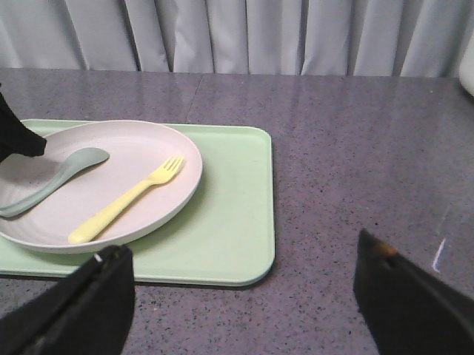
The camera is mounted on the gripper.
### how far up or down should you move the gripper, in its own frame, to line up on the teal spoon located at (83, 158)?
7 cm down.

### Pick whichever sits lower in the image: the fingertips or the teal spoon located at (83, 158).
The fingertips.

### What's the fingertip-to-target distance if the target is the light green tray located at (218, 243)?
About 24 cm.

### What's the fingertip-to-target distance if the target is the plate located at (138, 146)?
About 39 cm.

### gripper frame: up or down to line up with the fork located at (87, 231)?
Down.

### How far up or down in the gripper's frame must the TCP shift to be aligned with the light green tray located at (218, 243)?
12 cm down.

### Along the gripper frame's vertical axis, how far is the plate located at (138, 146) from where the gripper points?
7 cm down.

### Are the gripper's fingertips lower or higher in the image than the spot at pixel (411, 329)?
Higher.

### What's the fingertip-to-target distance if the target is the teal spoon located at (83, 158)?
About 38 cm.

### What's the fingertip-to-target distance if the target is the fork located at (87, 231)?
About 29 cm.

